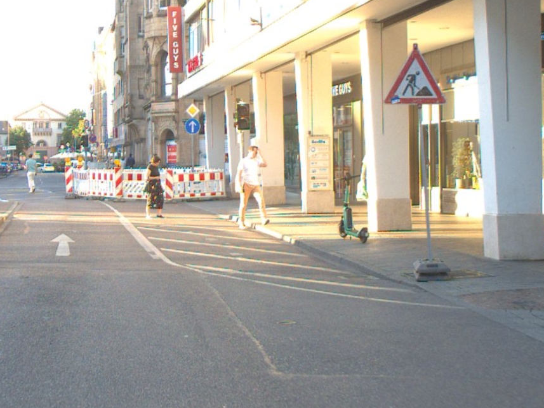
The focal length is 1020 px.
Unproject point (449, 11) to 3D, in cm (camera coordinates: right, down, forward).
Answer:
(346, -361, 2042)

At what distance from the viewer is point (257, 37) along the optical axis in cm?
2843

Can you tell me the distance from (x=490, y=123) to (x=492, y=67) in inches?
31.5

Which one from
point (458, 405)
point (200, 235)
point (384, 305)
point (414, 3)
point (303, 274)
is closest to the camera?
point (458, 405)

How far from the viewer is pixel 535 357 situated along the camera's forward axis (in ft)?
27.9

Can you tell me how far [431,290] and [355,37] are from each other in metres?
12.4

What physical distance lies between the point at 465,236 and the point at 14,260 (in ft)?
28.3

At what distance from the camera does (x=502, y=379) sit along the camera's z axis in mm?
7637

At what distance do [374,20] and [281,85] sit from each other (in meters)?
18.5

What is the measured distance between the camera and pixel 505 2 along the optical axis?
619 inches

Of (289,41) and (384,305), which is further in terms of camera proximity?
(289,41)

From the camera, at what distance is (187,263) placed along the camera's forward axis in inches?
635

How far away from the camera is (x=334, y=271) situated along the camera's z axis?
15.6 metres

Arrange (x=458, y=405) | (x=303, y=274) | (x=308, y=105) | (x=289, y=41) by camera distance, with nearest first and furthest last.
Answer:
(x=458, y=405), (x=303, y=274), (x=289, y=41), (x=308, y=105)

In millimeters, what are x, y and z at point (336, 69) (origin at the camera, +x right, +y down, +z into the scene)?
(2035, -4113, 33064)

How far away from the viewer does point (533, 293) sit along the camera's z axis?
12355 mm

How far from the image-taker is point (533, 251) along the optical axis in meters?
15.4

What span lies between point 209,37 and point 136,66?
4068 cm

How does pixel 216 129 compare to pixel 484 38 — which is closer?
pixel 484 38

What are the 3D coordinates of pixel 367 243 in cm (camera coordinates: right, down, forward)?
(170, 68, 1890)

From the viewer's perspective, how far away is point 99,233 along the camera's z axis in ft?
70.9

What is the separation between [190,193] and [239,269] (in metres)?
22.7

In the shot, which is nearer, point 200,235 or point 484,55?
point 484,55
